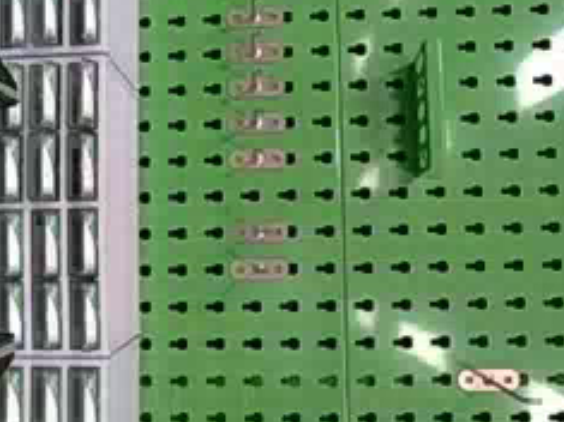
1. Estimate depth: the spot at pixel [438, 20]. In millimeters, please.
734 mm
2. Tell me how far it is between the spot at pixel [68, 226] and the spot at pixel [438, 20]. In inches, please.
22.0 in
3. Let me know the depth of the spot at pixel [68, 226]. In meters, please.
0.545 m
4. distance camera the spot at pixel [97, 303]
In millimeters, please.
542 mm
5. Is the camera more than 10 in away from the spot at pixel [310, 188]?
Yes
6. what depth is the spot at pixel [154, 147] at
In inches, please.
28.0 in
